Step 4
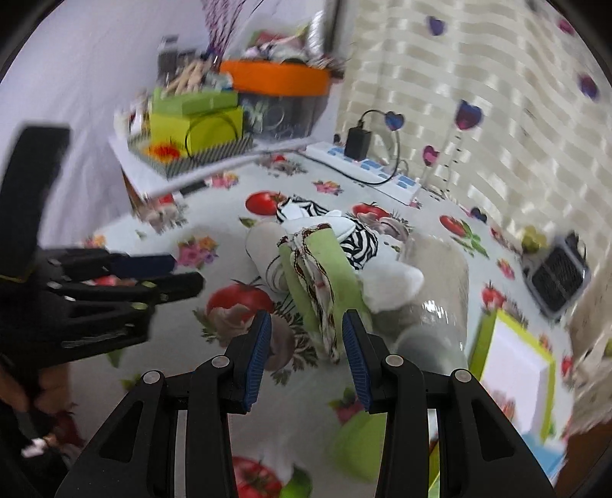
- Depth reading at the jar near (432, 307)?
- That's 16.7 cm.
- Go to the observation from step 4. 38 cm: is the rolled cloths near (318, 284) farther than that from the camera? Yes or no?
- no
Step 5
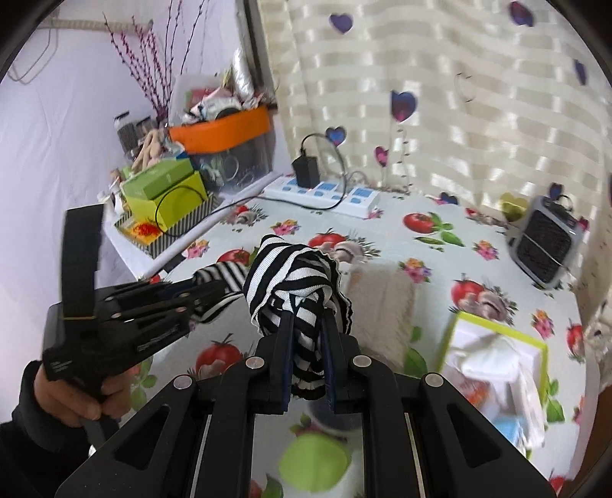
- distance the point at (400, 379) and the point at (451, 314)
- The distance is about 25.3 cm.
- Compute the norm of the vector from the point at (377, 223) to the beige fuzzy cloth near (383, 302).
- Approximately 23.8 cm.
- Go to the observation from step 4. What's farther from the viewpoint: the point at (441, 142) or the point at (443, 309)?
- the point at (441, 142)
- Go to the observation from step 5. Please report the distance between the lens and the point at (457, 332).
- That's 23.2 cm.
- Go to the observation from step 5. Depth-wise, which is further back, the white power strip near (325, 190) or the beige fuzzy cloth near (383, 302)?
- The white power strip is further away.
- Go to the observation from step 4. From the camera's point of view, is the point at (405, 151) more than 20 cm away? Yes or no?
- yes
